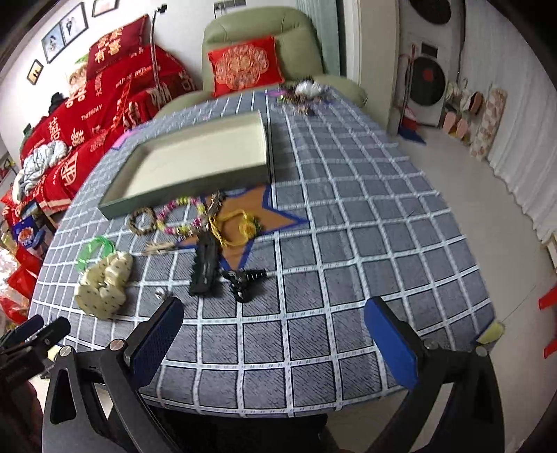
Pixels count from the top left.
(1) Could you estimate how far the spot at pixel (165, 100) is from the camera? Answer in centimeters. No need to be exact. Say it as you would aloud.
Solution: Ninety-eight centimetres.
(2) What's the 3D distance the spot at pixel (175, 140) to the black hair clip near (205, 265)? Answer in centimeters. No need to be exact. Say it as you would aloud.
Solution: Thirty-three centimetres.
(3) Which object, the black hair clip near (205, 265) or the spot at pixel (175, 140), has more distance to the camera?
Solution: The spot at pixel (175, 140).
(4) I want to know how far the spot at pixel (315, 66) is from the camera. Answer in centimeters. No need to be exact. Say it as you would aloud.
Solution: Ninety-eight centimetres.
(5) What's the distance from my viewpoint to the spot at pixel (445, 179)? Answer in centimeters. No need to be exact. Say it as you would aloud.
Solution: One hundred four centimetres.
